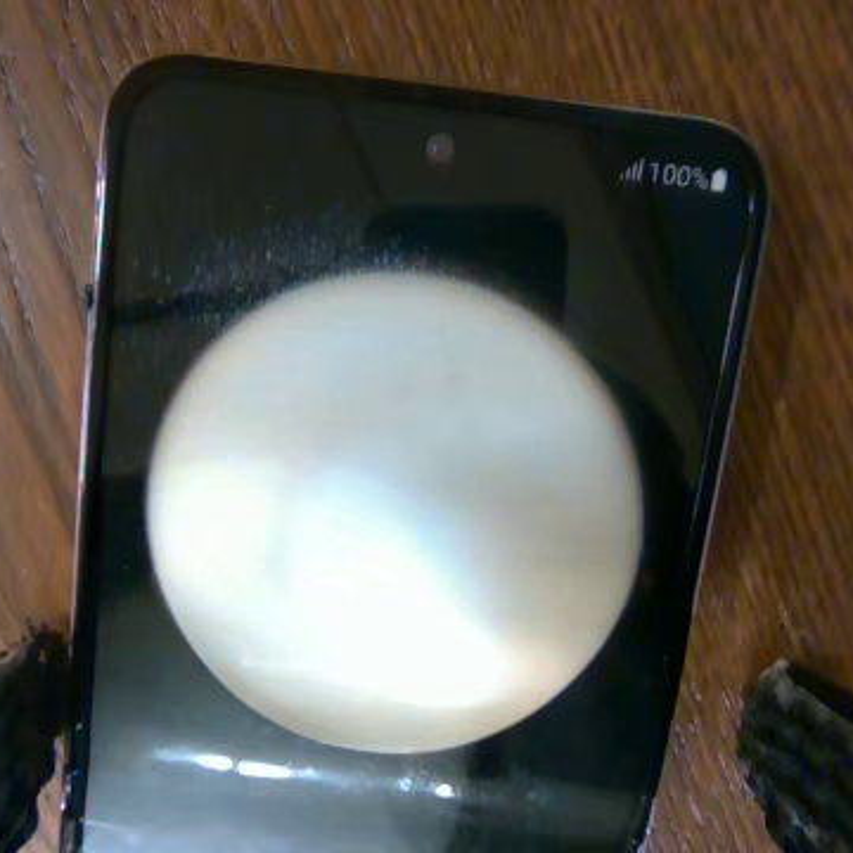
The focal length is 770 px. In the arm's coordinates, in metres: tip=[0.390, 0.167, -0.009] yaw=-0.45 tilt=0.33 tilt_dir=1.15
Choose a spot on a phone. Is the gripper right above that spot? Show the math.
Phone: at (292, 176)
Spot straight below the gripper: (411, 701)
Offset right in the picture ≈ -0.013 m
Offset up in the picture ≈ 0.061 m
Picture right, in the arm's axes = (cos(yaw), sin(yaw)) = (cos(-0.45), sin(-0.45)) = (0.900, -0.435)
Picture up, in the arm's axes = (-sin(yaw), cos(yaw)) = (0.435, 0.900)
Move = offset right * picture right + offset up * picture up = -0.013 * (0.900, -0.435) + 0.061 * (0.435, 0.900) = (0.015, 0.061) m
New position = tip + move = (0.390, 0.167) + (0.015, 0.061) = (0.405, 0.228) m
Length of the move = sqrt(0.015^2 + 0.061^2) = 0.063 m
Lined up (within 0.02 m)? 0.063 >= 0.02, so no
